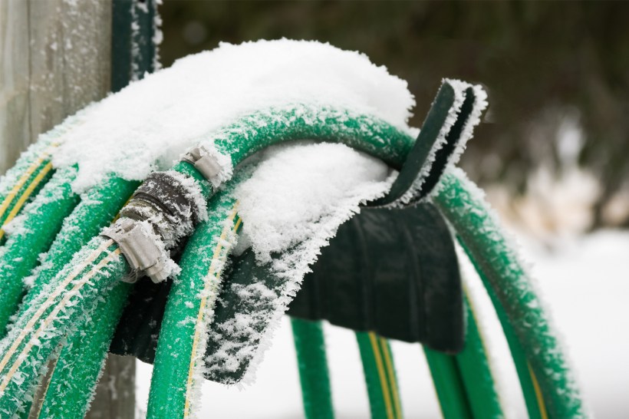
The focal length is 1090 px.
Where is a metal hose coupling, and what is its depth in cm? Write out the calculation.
Location: (157, 223)
Edges: (126, 281), (183, 175)
Apparent span = √((183 - 126)² + (281 - 175)²) = 120 px
Physical span ≈ 6.5 cm
Depth = focal length × physical span / apparent span = 1090 × 6.5 / 120 = 59.0 cm
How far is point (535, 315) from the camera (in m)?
0.749
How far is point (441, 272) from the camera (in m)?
0.771
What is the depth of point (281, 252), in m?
0.606
